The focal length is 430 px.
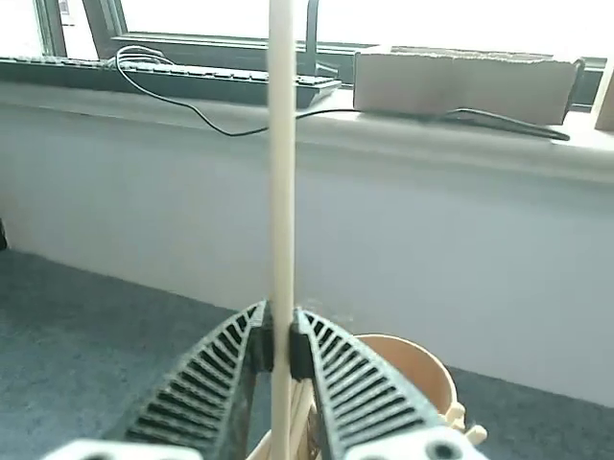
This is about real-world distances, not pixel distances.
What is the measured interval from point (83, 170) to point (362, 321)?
16.60 inches

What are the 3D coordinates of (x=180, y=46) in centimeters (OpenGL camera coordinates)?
(-29.1, 38.5, -91.0)

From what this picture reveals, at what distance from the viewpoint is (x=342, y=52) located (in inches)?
29.92

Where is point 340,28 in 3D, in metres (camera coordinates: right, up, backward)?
(0.037, 0.369, -0.792)

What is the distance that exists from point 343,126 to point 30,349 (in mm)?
462

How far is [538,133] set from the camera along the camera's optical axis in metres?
0.38

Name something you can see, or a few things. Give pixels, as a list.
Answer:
- cup [408, 368]

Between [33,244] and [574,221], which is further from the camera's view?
[33,244]

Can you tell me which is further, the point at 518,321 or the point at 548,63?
the point at 518,321

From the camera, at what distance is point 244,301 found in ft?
1.81

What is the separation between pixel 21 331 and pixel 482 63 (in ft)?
2.04

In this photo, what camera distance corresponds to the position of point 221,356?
0.340 feet

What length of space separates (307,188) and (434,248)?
0.15 metres

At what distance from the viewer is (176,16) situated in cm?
92.3

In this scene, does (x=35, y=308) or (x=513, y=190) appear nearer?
(x=513, y=190)

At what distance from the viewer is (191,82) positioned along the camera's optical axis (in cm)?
51.0

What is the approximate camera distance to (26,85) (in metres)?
0.60

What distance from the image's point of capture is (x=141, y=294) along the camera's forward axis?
64.1 centimetres
